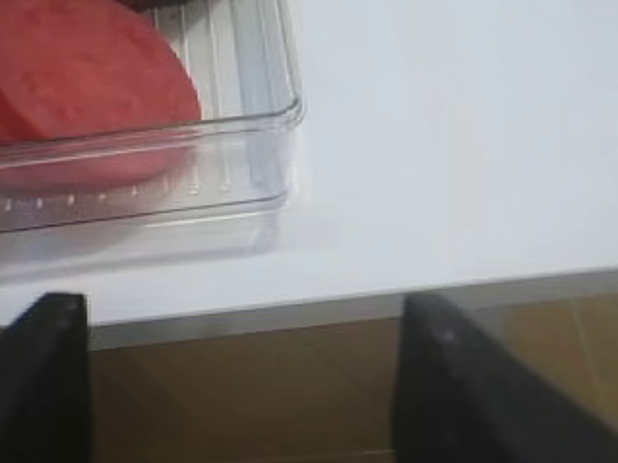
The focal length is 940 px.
For the log: distance between the surface at (4, 436) and the surface at (568, 293)?
roughly 26.2 cm
Okay, the surface at (599, 376) versus the surface at (568, 293): which one's closer to the camera?
That's the surface at (568, 293).
Which would the camera see as farther away: the surface at (115, 419) or the surface at (18, 22)?
That would be the surface at (115, 419).
how far away is the surface at (599, 376) from the surface at (303, 258)
Estimated: 91.4 cm.
Need to know the nearer one: the surface at (4, 436) or the surface at (452, 86).
The surface at (4, 436).
Find the distance between the surface at (303, 258) and the camera.
That's 31.7 cm.
